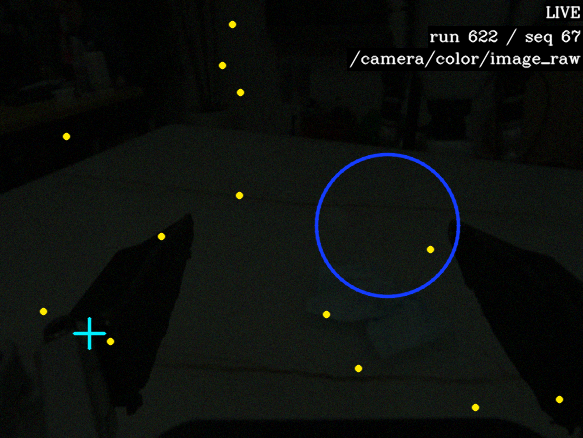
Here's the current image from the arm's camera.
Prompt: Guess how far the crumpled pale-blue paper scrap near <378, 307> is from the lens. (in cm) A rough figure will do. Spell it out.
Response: Thirty-two centimetres.

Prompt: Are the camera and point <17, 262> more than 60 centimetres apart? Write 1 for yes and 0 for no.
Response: 0

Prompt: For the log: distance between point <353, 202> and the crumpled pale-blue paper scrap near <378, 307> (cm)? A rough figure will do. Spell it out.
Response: Twenty-four centimetres.

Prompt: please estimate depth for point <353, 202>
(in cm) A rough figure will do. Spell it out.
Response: Fifty-three centimetres.

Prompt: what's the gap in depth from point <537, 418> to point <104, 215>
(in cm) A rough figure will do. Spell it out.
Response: Twenty-eight centimetres.

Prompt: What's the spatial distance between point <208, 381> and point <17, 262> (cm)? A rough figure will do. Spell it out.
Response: Thirty-six centimetres.

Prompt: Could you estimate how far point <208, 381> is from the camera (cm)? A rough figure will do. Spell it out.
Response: Twenty-eight centimetres.

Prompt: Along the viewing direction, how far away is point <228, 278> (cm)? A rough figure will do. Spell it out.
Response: Thirty-nine centimetres.

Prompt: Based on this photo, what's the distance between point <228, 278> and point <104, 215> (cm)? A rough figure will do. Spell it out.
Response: Twenty-nine centimetres.

